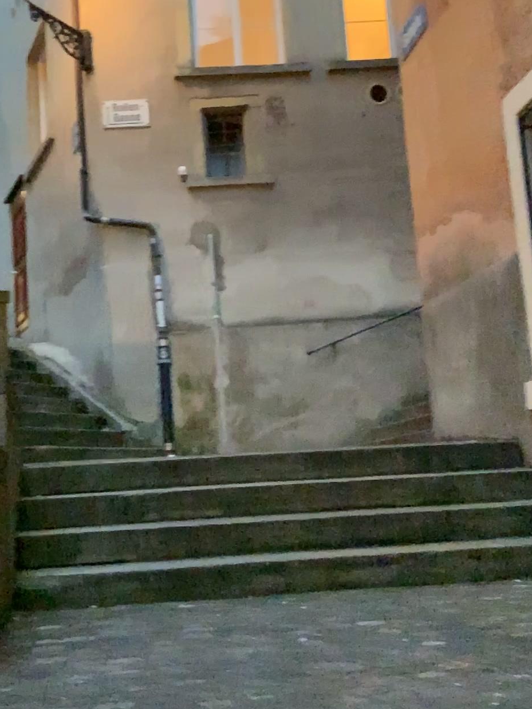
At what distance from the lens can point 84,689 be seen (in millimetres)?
2179

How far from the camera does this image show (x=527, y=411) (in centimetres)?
499

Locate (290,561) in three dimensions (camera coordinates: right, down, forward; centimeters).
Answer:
(11, 91, 406)

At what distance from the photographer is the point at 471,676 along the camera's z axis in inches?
85.4

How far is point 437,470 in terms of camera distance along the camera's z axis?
487cm

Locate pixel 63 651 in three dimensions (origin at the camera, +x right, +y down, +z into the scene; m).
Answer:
(-0.60, 0.88, 2.71)

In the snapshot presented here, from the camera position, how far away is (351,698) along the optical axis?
1994mm

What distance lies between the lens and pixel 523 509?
4.54 metres

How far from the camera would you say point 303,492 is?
15.4ft

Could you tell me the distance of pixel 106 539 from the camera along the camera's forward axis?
4.25m

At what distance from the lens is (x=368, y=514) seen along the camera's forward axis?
4.46 meters

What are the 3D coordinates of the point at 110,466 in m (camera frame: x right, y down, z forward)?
(-0.83, 0.60, 4.86)
